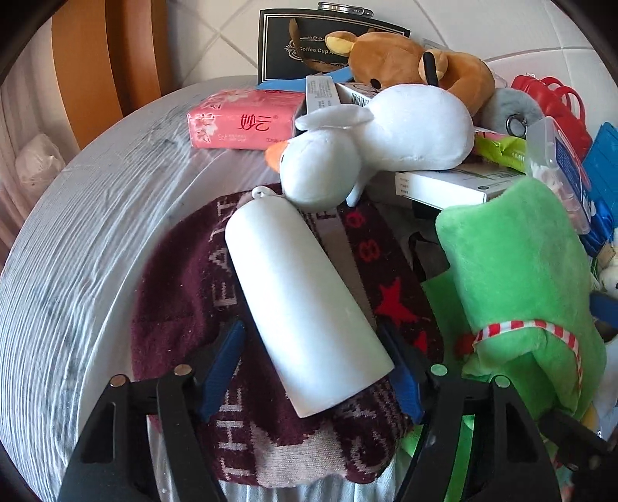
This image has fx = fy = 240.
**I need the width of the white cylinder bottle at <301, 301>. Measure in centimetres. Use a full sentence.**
Measured across, the white cylinder bottle at <301, 301> comes to 4.1 cm.

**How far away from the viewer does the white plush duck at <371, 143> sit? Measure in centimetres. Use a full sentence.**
In camera coordinates, the white plush duck at <371, 143> has a depth of 11.6 cm.

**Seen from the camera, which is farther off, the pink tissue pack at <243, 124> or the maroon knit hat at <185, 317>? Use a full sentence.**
In this photo, of the pink tissue pack at <243, 124> and the maroon knit hat at <185, 317>, the more distant one is the pink tissue pack.

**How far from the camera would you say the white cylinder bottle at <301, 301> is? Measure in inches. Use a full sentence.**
Relative to the camera, the white cylinder bottle at <301, 301> sits at a depth of 3.5 in.

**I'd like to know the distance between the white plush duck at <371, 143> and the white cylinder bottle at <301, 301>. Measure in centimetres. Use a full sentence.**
distance from the white plush duck at <371, 143> to the white cylinder bottle at <301, 301> is roughly 9.3 cm

